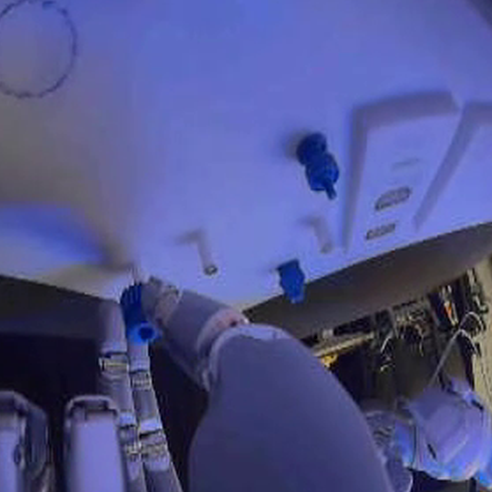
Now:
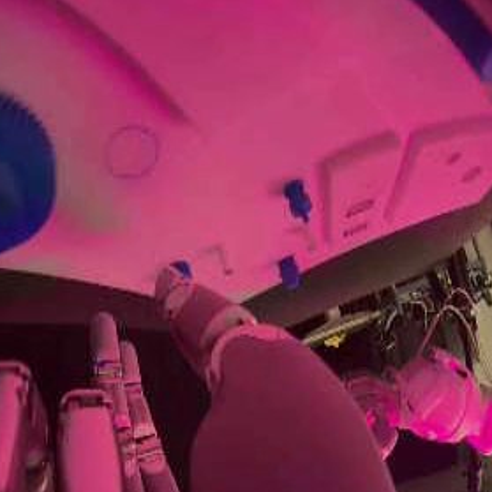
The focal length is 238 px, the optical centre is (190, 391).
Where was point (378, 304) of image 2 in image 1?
[373, 325]
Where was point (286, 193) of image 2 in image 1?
[302, 153]
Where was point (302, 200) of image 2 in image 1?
[326, 162]
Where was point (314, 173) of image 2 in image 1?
[345, 130]
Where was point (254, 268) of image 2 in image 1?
[250, 272]
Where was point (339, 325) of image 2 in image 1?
[333, 345]
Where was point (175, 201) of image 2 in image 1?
[123, 145]
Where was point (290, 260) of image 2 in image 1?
[294, 265]
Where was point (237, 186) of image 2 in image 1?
[226, 125]
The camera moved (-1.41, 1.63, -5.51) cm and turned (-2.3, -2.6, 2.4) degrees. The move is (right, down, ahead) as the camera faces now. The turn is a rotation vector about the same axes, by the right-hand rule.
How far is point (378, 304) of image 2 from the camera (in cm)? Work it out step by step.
Same point in image 1: (373, 325)
Lens distortion: too large to triangulate
Depth ≈ 116.1 cm
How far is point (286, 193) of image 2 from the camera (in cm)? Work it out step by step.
Same point in image 1: (302, 153)
Lens distortion: too large to triangulate
Depth ≈ 12.1 cm
